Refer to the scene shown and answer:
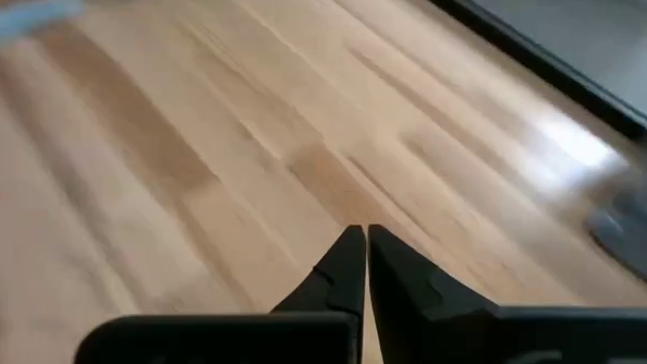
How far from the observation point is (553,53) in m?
0.359

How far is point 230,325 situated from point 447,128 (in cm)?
31.3

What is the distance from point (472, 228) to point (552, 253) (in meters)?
0.063

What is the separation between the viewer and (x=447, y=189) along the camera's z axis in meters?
0.283

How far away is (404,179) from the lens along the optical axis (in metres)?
0.284

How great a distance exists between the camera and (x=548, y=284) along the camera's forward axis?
9.79 inches

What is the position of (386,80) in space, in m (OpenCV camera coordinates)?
(0.061, -0.099, 0.340)

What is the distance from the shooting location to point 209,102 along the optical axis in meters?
0.306

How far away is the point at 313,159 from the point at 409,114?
0.102 meters

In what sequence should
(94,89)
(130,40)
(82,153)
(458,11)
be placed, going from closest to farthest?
(82,153) → (94,89) → (130,40) → (458,11)

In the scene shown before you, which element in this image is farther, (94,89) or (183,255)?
(94,89)

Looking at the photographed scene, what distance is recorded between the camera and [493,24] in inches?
14.87

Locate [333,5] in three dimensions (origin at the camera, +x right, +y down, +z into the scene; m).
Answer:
(0.012, -0.197, 0.393)

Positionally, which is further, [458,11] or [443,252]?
[458,11]

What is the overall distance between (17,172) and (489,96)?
1.312 feet

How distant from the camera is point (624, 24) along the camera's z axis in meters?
0.446

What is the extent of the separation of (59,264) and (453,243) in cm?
26.7

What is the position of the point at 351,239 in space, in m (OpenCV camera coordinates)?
(0.007, 0.015, 0.093)

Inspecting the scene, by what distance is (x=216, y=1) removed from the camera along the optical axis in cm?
37.6

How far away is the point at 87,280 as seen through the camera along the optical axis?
22.5cm

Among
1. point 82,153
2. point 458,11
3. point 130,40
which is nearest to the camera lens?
point 82,153

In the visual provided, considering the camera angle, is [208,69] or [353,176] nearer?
[353,176]

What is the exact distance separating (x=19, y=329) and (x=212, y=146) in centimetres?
16.3
